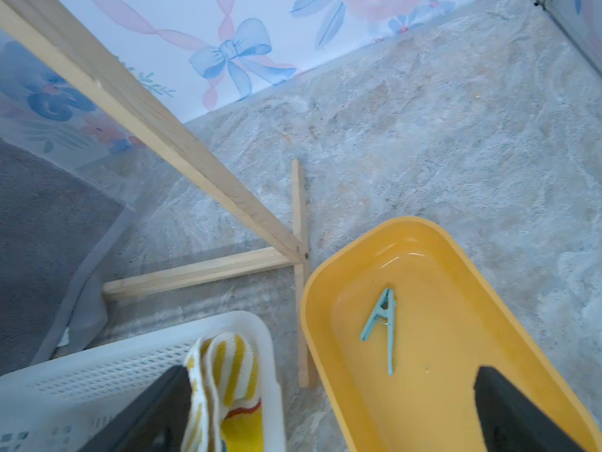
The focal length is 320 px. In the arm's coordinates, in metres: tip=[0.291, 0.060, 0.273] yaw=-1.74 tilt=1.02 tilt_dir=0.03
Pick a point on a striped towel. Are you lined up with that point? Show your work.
Striped towel: at (221, 360)
Going straight down, the gripper lands at: (417, 396)
Error right in the image ~ -0.146 m
Error up in the image ~ 0.022 m
Image right, in the arm's axes = (cos(yaw), sin(yaw)) = (cos(-1.74), sin(-1.74)) = (-0.168, -0.986)
Image up, in the arm's axes = (-sin(yaw), cos(yaw)) = (0.986, -0.168)
Move = error right * image right + error up * image up = -0.146 * (-0.168, -0.986) + 0.022 * (0.986, -0.168) = (0.046, 0.140) m
New position = tip + move = (0.291, 0.060) + (0.046, 0.140) = (0.337, 0.200) m
Distance to move = sqrt(0.046**2 + 0.140**2) = 0.147 m
Lined up (within 0.02 m)? 0.147 >= 0.02, so no
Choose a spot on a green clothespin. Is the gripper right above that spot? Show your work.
Green clothespin: at (383, 312)
Going straight down, the gripper lands at: (417, 396)
Error right in the image ~ -0.029 m
Error up in the image ~ 0.073 m
Image right, in the arm's axes = (cos(yaw), sin(yaw)) = (cos(-1.74), sin(-1.74)) = (-0.168, -0.986)
Image up, in the arm's axes = (-sin(yaw), cos(yaw)) = (0.986, -0.168)
Move = error right * image right + error up * image up = -0.029 * (-0.168, -0.986) + 0.073 * (0.986, -0.168) = (0.077, 0.016) m
New position = tip + move = (0.291, 0.060) + (0.077, 0.016) = (0.368, 0.076) m
Distance to move = sqrt(0.077**2 + 0.016**2) = 0.079 m
Lined up (within 0.02 m)? 0.079 >= 0.02, so no
